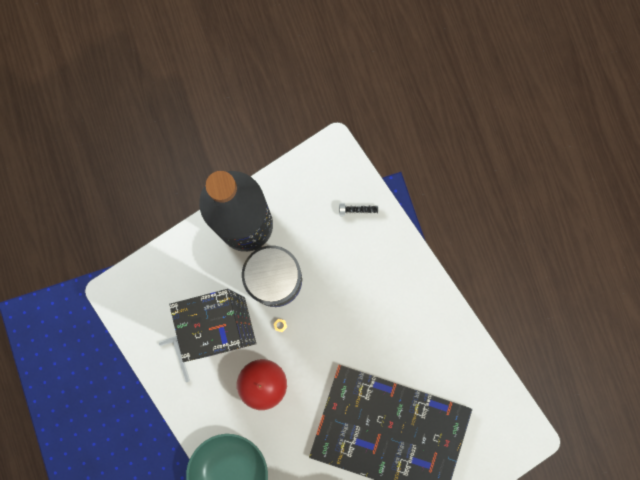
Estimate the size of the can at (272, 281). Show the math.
Physical size ≈ 7.6 cm
Opposite edges: (272, 245), (272, 306)
Size in the image = 306 − 245 = 61 px
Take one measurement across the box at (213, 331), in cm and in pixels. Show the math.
Physical size ≈ 6.7 cm
Opposite edges: (205, 294), (219, 353)
Size in the image = √((219 − 205)² + (353 − 294)²) = 61 px
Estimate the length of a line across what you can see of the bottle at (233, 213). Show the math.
Physical size ≈ 7.2 cm
Opposite edges: (215, 232), (259, 187)
Size in the image = √((259 − 215)² + (232 − 187)²) = 63 px
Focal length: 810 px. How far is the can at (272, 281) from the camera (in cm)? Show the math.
Depth = focal length × physical size ÷ size in the image = 810 × 7.6 ÷ 61 = 100.9 cm
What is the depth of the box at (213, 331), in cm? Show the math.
Depth = focal length × physical size ÷ size in the image = 810 × 6.7 ÷ 61 = 89.0 cm
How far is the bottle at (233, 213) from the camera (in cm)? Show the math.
Depth = focal length × physical size ÷ size in the image = 810 × 7.2 ÷ 63 = 92.6 cm
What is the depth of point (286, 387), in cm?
106.1
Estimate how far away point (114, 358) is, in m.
1.104
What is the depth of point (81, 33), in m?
2.039
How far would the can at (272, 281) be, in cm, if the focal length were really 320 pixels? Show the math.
Depth = focal length × physical size ÷ size in the image = 320 × 7.6 ÷ 61 = 39.9 cm
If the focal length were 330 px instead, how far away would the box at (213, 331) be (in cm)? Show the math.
Depth = focal length × physical size ÷ size in the image = 330 × 6.7 ÷ 61 = 36.2 cm
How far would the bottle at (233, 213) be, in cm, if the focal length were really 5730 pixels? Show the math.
Depth = focal length × physical size ÷ size in the image = 5730 × 7.2 ÷ 63 = 654.9 cm
